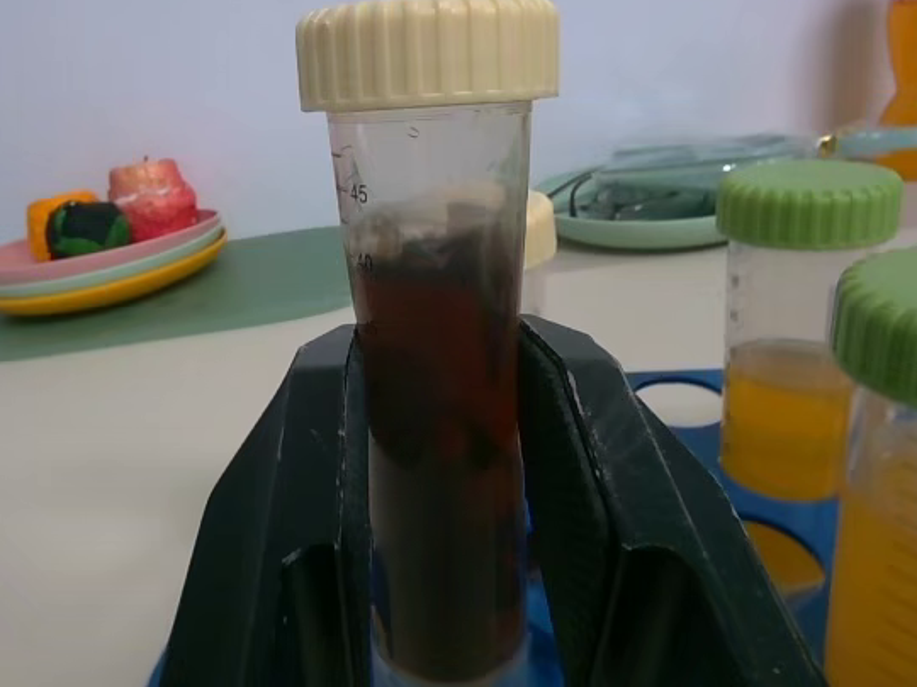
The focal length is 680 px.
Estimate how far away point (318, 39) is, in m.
0.079
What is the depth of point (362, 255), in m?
0.089
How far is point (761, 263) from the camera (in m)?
0.151
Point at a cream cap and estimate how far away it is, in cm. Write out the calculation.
Position in the image: (432, 50)
Opposite edges: (297, 59), (558, 42)
Span in pixels = sqrt((558 - 297)^2 + (59 - 42)^2) = 262 px
Real span ≈ 3.1 cm
Distance from the camera = focal length * real span / span in pixels = 680 * 3.1 / 262 = 8.0 cm
